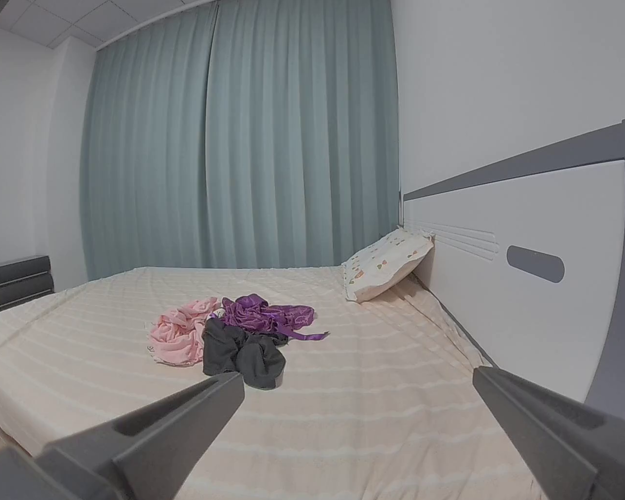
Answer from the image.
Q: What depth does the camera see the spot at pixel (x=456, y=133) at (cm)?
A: I'd estimate 64.3 cm.
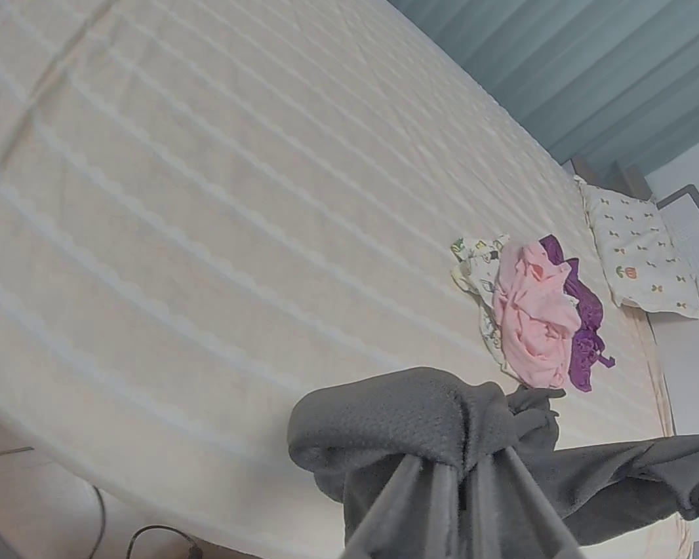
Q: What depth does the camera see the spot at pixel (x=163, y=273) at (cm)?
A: I'd estimate 33.6 cm.
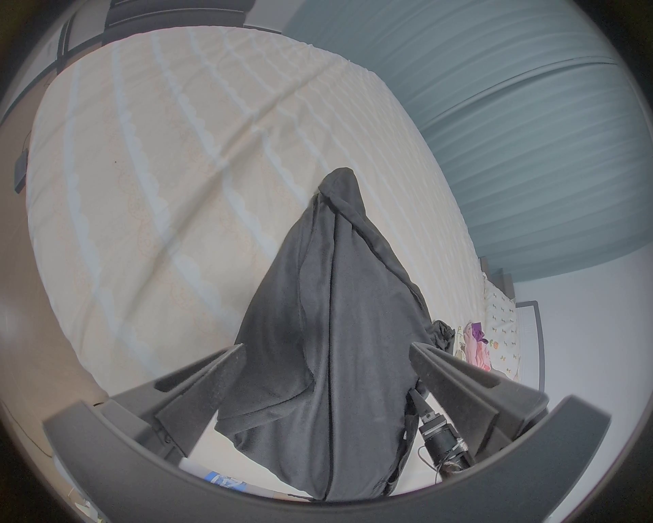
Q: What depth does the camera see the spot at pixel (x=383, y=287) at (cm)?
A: I'd estimate 26.3 cm.
